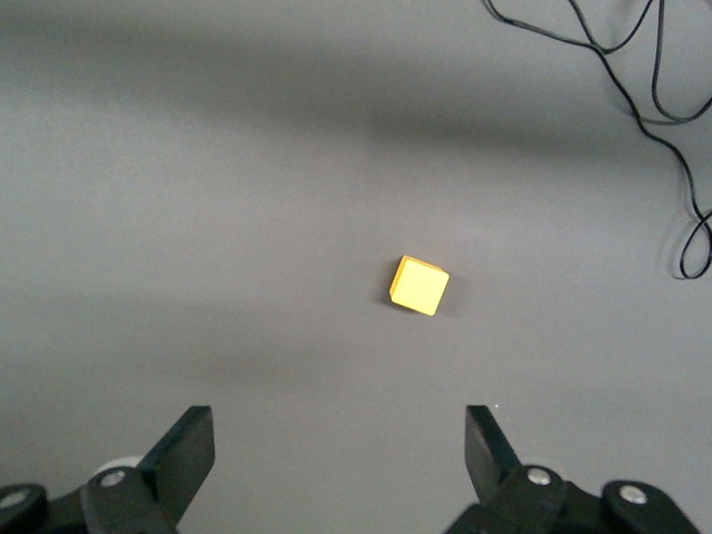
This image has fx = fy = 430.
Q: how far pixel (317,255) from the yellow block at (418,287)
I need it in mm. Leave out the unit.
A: 130
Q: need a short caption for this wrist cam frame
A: Open black gripper facing a lone yellow block on a plain grey surface.
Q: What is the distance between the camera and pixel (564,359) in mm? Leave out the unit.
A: 533
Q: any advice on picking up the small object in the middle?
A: Center the open jaws over it, line them up with two opposite faces, then close gently.
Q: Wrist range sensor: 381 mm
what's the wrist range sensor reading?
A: The wrist range sensor reads 381 mm.
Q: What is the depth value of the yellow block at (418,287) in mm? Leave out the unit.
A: 470
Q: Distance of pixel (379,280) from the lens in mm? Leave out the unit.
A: 522
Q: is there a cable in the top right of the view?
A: Yes, a thin black cable is looped there.
